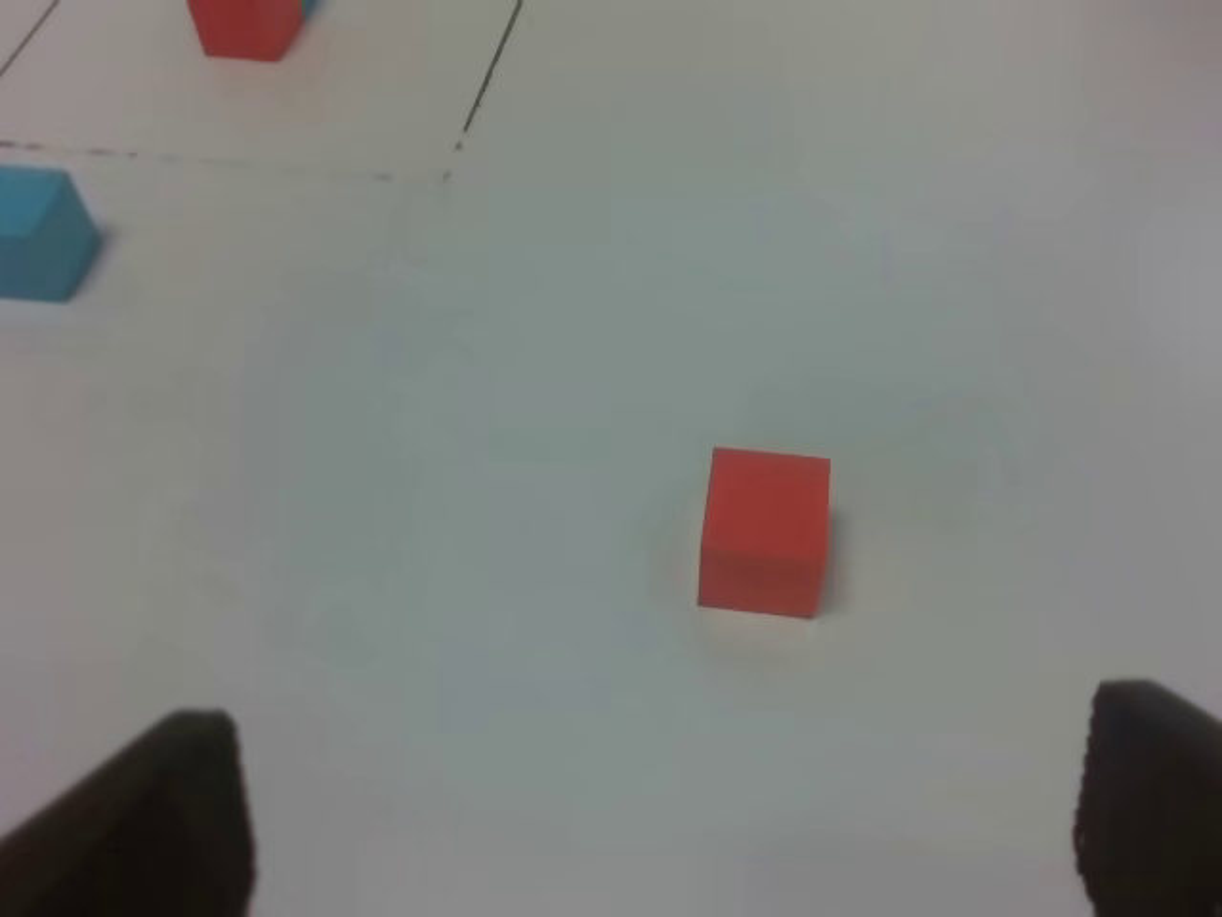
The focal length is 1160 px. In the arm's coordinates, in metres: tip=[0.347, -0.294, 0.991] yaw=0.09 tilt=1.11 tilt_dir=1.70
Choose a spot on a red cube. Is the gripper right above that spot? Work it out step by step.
Red cube: at (764, 530)
Where the gripper would land: below the picture
Error right in the picture ≈ 0.040 m
Error up in the picture ≈ 0.171 m
Picture right, in the arm's axes = (cos(yaw), sin(yaw)) = (cos(0.09), sin(0.09)) = (0.996, 0.090)
Picture up, in the arm's axes = (-sin(yaw), cos(yaw)) = (-0.090, 0.996)
Move = error right * picture right + error up * picture up = 0.040 * (0.996, 0.090) + 0.171 * (-0.090, 0.996) = (0.024, 0.174) m
Goal = tip + move = (0.347, -0.294) + (0.024, 0.174) = (0.371, -0.120) m
Distance to move = sqrt(0.024^2 + 0.174^2) = 0.176 m
Lined up (within 0.02 m)? 0.176 >= 0.02, so no
